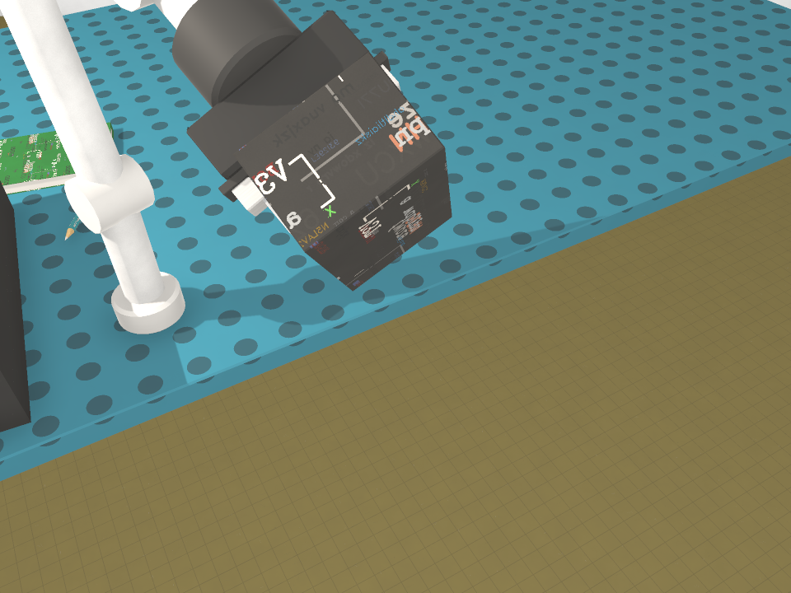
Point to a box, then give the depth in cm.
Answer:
(353, 173), 36.7 cm

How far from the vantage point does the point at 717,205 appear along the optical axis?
7.306 feet

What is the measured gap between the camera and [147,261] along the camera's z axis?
77.9 cm

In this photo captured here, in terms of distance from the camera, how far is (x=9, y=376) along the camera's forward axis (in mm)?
706

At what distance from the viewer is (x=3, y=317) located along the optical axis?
758 mm

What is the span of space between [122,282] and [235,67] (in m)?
0.43

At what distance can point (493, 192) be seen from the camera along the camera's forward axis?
3.290 ft

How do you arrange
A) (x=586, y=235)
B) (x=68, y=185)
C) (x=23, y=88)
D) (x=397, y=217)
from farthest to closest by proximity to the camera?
1. (x=23, y=88)
2. (x=586, y=235)
3. (x=68, y=185)
4. (x=397, y=217)

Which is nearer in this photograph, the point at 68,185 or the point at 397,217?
the point at 397,217

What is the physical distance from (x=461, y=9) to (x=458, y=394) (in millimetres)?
844

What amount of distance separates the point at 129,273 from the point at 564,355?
124.8cm

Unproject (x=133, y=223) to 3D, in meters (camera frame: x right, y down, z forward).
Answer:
(-0.267, -0.074, 0.743)

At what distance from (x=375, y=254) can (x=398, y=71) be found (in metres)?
0.90

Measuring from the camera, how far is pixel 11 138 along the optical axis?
111.5 centimetres

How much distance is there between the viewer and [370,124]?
1.210 feet

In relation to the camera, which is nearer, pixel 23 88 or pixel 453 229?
pixel 453 229

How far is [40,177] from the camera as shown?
1.03 m

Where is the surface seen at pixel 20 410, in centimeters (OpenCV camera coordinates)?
(-36.9, 11.2, 71.9)
